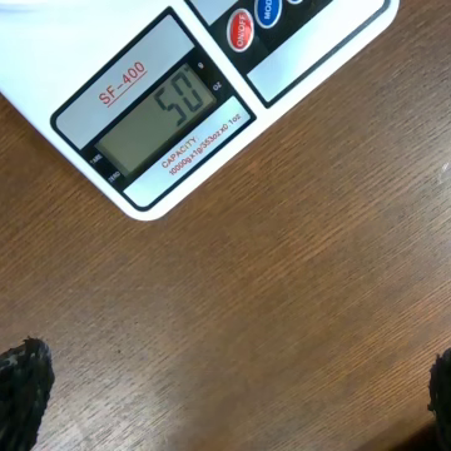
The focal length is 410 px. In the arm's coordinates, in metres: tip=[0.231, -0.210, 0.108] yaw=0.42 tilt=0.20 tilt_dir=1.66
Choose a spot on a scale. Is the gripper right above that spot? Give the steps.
Scale: pixel (149, 82)
Where the gripper would land: (232, 230)
Offset right in the image ~ -0.034 m
Offset up in the image ~ 0.071 m
Image right, in the arm's axes = (cos(yaw), sin(yaw)) = (cos(0.42), sin(0.42)) = (0.913, 0.408)
Image up, in the arm's axes = (-sin(yaw), cos(yaw)) = (-0.408, 0.913)
Move = offset right * image right + offset up * image up = -0.034 * (0.913, 0.408) + 0.071 * (-0.408, 0.913) = (-0.060, 0.051) m
New position = tip + move = (0.231, -0.210) + (-0.060, 0.051) = (0.171, -0.159) m
Length of the move = sqrt((-0.060)**2 + 0.051**2) = 0.079 m
Lined up (within 0.02 m)? 0.079 >= 0.02, so no
